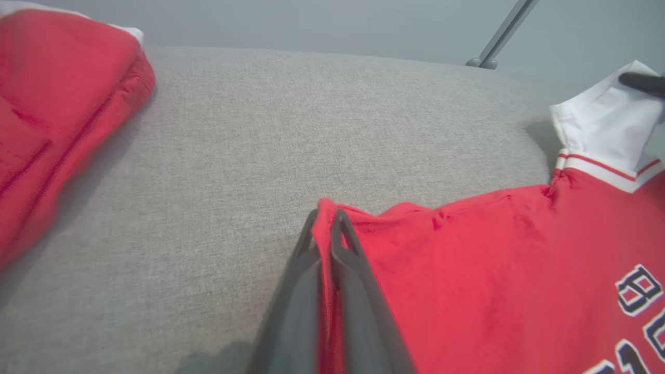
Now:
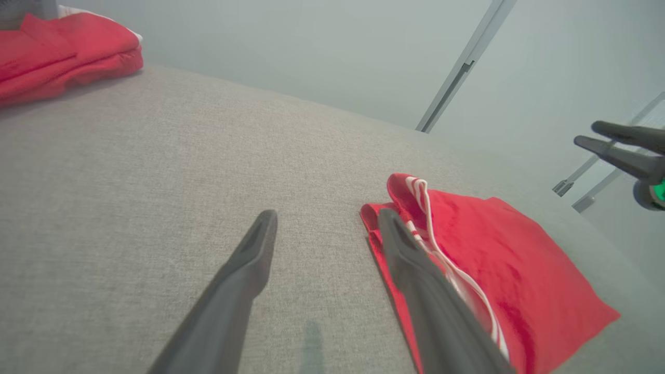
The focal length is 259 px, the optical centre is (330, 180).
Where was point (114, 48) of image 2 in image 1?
[107, 82]
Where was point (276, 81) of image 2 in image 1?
[309, 15]
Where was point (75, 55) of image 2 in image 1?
[47, 142]
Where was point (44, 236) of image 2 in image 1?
out of view
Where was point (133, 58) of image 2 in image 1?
[141, 77]
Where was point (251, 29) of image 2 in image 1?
out of view
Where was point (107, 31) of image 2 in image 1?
[81, 46]
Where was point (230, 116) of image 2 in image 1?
[327, 157]
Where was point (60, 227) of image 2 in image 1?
out of view
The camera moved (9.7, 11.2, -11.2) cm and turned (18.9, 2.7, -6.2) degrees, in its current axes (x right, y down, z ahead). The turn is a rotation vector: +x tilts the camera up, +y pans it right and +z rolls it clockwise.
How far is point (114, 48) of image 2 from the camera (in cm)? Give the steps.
Same point in image 1: (107, 82)
Lens distortion: too large to triangulate
Depth by eye ≈ 24.4 cm
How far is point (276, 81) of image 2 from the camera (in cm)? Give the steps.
Same point in image 1: (309, 15)
Lens distortion: small
With the camera's turn undone = (309, 15) rotated by (-18.9, -2.7, 6.2) degrees = (312, 115)
Parallax in x = 312 − 276 = 36 px
Pixels from centre = 312 − 330 = -18 px
Depth = (focal length × move right − pixels from centre × move ahead) ÷ parallax = (259 × 9.7 − (-18) × (-11.2)) ÷ 36 = (2512.3 − 201.6) ÷ 36 = 2310.7 ÷ 36 = 64.2 cm
